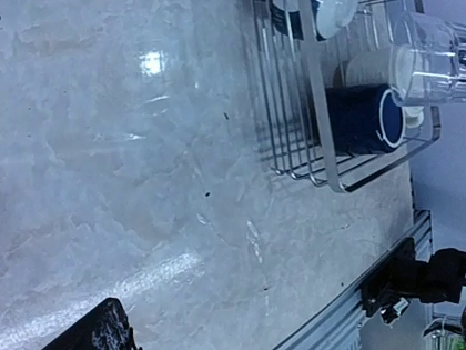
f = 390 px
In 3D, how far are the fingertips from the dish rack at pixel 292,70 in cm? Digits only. 41.7
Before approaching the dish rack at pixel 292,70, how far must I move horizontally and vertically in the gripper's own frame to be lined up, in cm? right by 0.4 / down by 6.6
